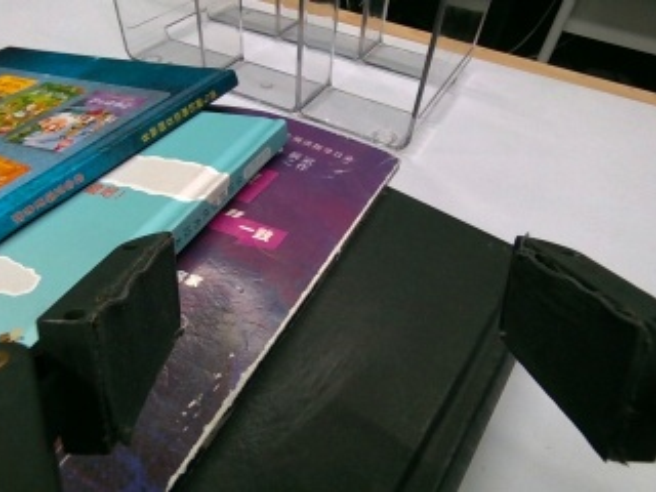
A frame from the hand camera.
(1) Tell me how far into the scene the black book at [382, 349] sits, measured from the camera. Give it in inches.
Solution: 5.7
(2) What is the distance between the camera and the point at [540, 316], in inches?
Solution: 3.4
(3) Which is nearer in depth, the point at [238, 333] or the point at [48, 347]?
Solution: point at [48, 347]
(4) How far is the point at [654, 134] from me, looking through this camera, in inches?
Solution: 12.9
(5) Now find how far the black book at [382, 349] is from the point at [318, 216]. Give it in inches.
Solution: 2.3
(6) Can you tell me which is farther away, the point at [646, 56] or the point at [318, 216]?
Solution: point at [646, 56]
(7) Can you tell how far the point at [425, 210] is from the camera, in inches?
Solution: 7.6
